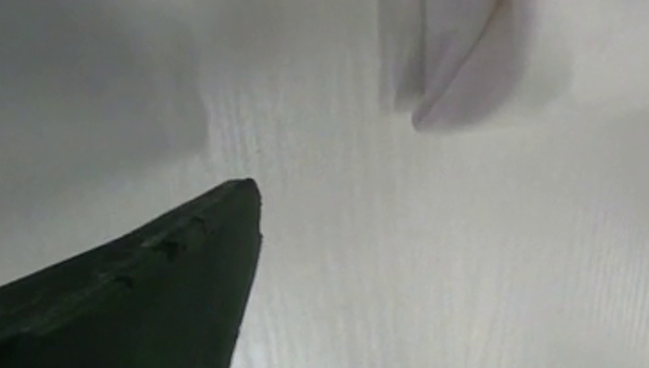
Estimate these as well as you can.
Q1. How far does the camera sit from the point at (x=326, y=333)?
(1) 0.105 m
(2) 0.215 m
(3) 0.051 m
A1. 2

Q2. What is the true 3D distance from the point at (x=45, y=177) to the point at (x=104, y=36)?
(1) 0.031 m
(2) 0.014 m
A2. 1

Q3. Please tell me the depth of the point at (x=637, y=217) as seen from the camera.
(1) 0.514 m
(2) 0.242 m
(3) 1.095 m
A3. 2

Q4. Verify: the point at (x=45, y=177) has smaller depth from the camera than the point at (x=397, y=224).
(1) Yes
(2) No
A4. 1

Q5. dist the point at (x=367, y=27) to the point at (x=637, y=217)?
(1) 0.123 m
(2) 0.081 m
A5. 1

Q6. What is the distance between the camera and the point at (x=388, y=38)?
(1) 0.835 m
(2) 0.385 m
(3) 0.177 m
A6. 3

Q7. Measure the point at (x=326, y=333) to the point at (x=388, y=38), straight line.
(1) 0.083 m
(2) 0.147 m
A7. 1

